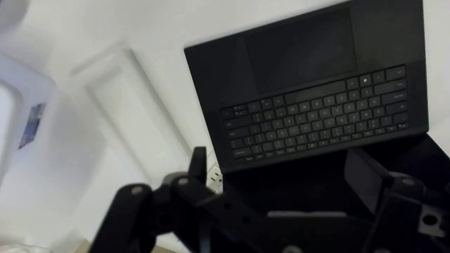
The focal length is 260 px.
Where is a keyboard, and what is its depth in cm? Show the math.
Location: (350, 109)
Edges: (228, 139), (407, 96)
Apparent size = sqrt((407 - 228)**2 + (139 - 96)**2) = 184 px
Actual size ~ 28.3 cm
Distance from the camera = focal length * actual size / apparent size = 260 * 28.3 / 184 = 40.0 cm
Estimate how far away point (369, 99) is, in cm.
39.8
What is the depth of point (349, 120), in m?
0.412
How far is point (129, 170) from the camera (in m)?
0.462
